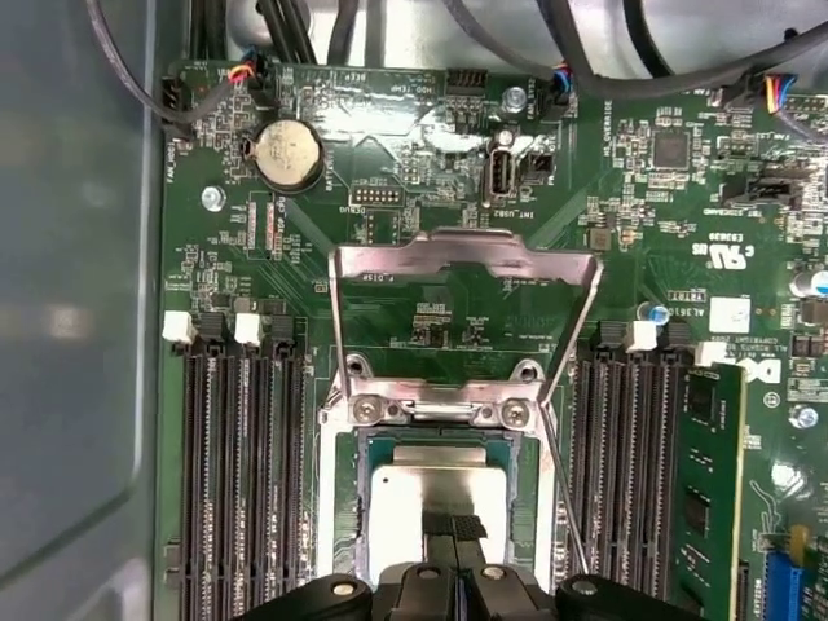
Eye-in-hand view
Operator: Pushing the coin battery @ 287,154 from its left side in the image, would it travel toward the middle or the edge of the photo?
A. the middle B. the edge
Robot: A.
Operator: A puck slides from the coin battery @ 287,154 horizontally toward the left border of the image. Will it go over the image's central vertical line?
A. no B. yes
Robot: A.
